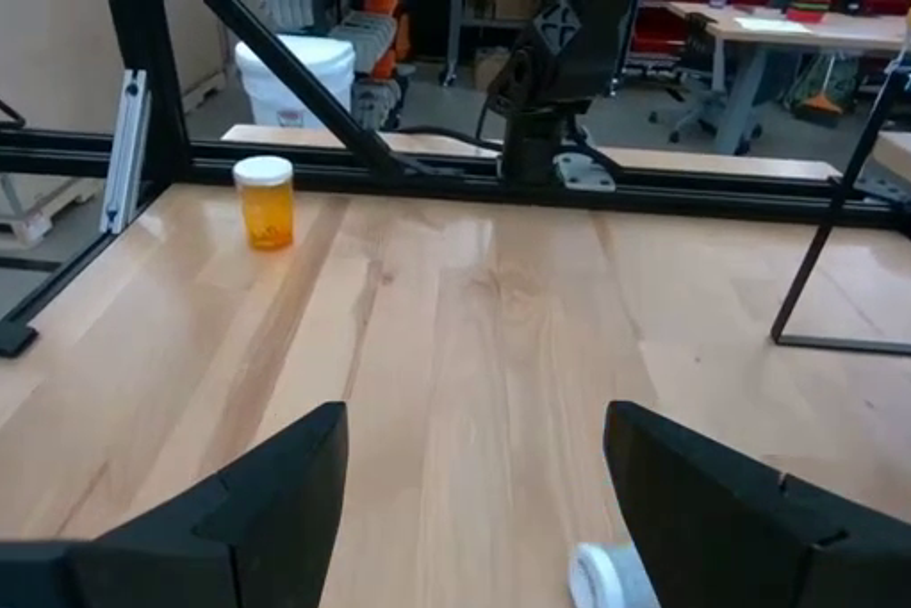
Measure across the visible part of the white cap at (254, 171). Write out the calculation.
Real size ≈ 4.4 cm
Endpoints: (234, 171), (291, 171)
Apparent size = 291 - 234 = 57 px
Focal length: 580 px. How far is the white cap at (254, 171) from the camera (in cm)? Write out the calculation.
Depth = focal length × real size / apparent size = 580 × 4.4 / 57 = 44.8 cm
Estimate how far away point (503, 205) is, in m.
0.57
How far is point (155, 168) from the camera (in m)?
0.57
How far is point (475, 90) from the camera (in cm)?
375.2
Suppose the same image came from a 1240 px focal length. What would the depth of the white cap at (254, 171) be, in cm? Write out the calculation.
Depth = focal length × real size / apparent size = 1240 × 4.4 / 57 = 95.7 cm
